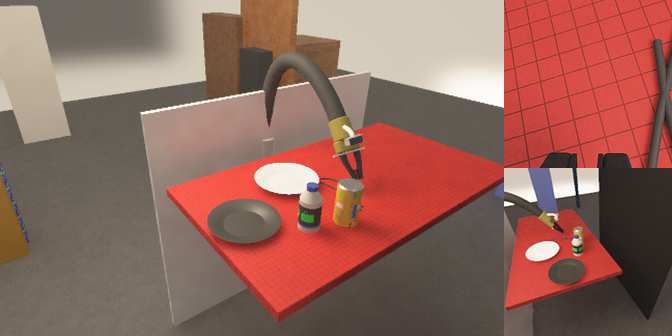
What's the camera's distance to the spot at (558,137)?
It's roughly 6.7 in from the lens.
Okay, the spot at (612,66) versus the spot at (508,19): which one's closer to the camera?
The closer one is the spot at (612,66).
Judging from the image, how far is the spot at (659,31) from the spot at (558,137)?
Approximately 3.5 in.
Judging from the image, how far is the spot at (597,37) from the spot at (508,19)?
roughly 2.6 in
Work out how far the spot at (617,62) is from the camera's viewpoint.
7.1 in from the camera.
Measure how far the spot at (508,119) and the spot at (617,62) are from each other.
About 2.9 in apart.
